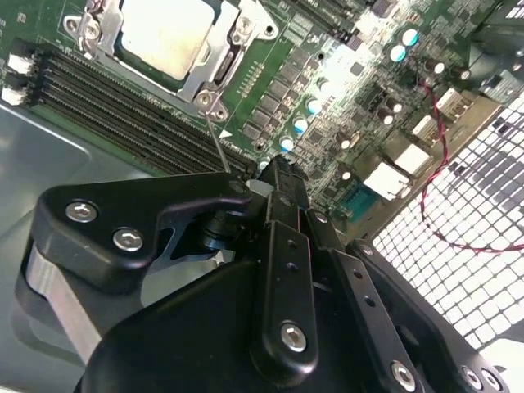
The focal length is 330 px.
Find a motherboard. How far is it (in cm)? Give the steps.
Position in the image: (321, 83)
Opposite edges: (46, 119), (490, 119)
Span in pixels = 490 - 46 = 444 px
Real span ≈ 25.6 cm
Distance = focal length * real span / span in pixels = 330 * 25.6 / 444 = 19.0 cm
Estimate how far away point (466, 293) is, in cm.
13.1
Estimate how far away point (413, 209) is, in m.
0.18
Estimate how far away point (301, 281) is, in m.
0.08
